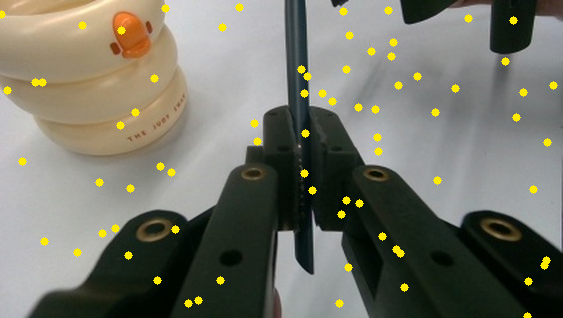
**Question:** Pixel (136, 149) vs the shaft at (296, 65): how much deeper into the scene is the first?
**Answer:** 106 mm

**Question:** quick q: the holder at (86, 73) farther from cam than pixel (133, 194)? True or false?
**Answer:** False

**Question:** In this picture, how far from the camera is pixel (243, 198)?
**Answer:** 63 mm

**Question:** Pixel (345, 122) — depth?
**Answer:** 234 mm

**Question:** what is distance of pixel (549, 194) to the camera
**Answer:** 205 mm

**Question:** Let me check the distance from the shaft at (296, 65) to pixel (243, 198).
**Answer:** 49 mm

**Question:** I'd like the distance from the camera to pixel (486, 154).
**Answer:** 223 mm

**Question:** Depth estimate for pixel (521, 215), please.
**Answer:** 194 mm

